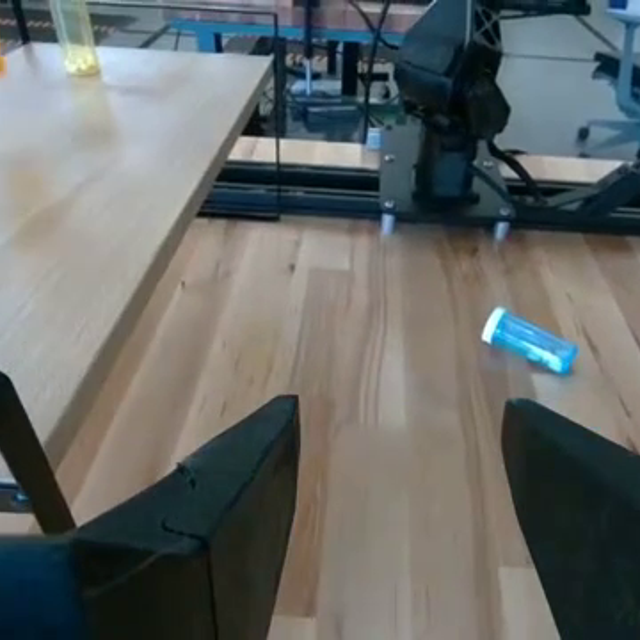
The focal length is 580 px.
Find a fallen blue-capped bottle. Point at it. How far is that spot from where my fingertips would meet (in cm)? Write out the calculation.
Where the fingertips would meet: pixel (412, 425), depth ≈ 11.0 cm
Fallen blue-capped bottle: pixel (530, 340), depth ≈ 39.9 cm
Forward = object depth - fingertip depth = 39.9 - 11.0 = 28.9 cm
Right of the fingertips ≈ 10.8 cm
Down from the fingertips ≈ -0.8 cm
Straight-line distance = sqrt(forward^2 + right^2 + down^2) = sqrt(28.9^2 + 10.8^2 + (-0.8)^2) = 30.9 cm
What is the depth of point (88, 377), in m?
0.175
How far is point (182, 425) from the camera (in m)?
0.347
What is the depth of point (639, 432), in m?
0.360
